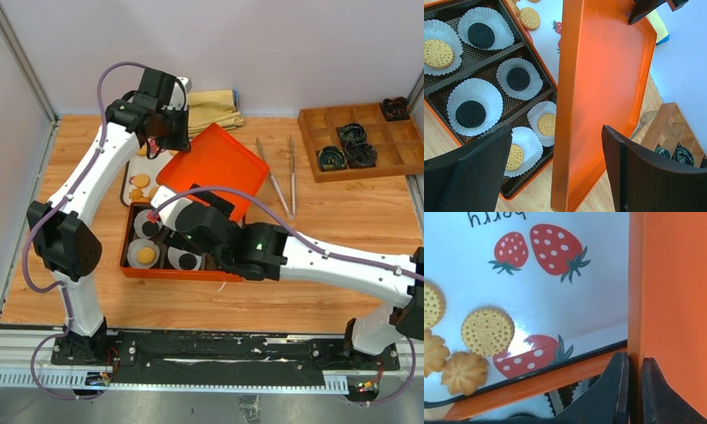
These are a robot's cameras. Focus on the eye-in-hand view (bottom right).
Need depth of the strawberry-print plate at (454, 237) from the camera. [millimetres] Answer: around 349 millimeters
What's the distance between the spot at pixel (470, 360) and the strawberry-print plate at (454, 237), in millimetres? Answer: around 119 millimeters
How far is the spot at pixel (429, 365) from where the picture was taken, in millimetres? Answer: around 361 millimeters
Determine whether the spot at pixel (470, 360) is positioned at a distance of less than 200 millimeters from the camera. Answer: no
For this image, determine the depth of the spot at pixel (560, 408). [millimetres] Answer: around 332 millimeters
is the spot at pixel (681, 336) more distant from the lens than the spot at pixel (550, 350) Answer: no
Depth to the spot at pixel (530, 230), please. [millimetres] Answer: around 348 millimeters
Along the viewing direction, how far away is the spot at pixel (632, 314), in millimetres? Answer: around 140 millimeters
